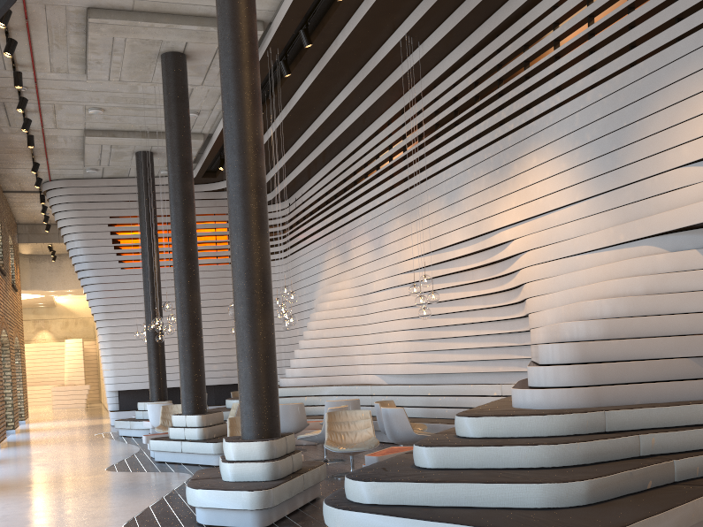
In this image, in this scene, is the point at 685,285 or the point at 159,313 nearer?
the point at 685,285

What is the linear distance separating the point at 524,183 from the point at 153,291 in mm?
9626

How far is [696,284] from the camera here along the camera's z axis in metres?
6.60

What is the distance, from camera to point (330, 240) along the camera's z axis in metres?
16.0

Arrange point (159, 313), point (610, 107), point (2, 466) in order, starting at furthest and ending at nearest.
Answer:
point (159, 313), point (2, 466), point (610, 107)

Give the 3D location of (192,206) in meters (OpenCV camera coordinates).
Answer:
(-2.34, -0.83, 11.59)

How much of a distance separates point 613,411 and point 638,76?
3255 millimetres

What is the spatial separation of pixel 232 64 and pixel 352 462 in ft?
15.2

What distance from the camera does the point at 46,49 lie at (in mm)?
11691

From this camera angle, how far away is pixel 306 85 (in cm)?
1301

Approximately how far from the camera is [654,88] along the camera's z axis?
7214mm

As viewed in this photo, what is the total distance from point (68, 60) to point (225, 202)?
8.06m

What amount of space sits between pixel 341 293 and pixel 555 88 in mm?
7086

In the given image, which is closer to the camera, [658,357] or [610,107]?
[658,357]

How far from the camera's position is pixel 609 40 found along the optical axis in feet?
26.1

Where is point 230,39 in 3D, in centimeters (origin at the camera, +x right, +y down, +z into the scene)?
(-112, -204, 745)

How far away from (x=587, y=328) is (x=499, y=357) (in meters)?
4.37

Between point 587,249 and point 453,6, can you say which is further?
point 453,6

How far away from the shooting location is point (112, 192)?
762 inches

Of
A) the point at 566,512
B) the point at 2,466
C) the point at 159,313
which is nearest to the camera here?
the point at 566,512

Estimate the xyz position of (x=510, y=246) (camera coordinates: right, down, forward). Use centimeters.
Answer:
(191, -19, 956)

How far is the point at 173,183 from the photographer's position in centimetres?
1154

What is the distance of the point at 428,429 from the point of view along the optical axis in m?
11.4
